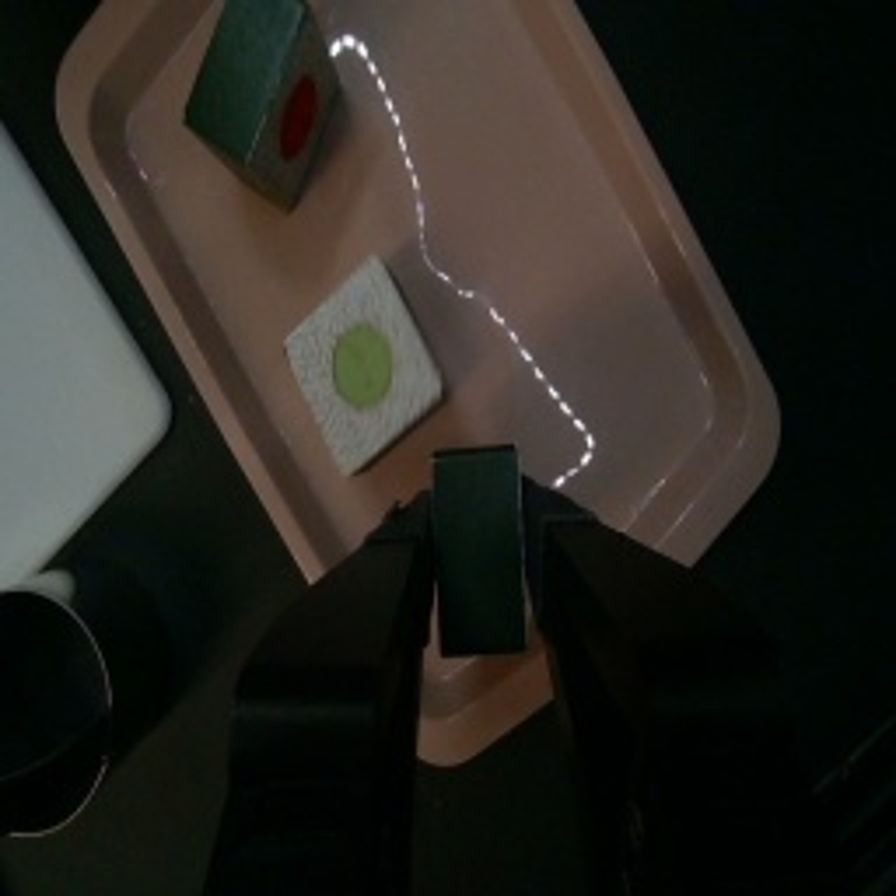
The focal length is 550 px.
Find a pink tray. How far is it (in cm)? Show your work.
Pixel: (544, 194)
Opposite edges: (199, 384), (650, 151)
Apparent size = sqrt((650 - 199)^2 + (384 - 151)^2) = 508 px
Physical size ≈ 15.2 cm
Depth = focal length * physical size / apparent size = 550 * 15.2 / 508 = 16.5 cm
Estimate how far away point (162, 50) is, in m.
0.174
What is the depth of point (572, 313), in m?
0.179
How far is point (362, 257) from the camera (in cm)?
17.9
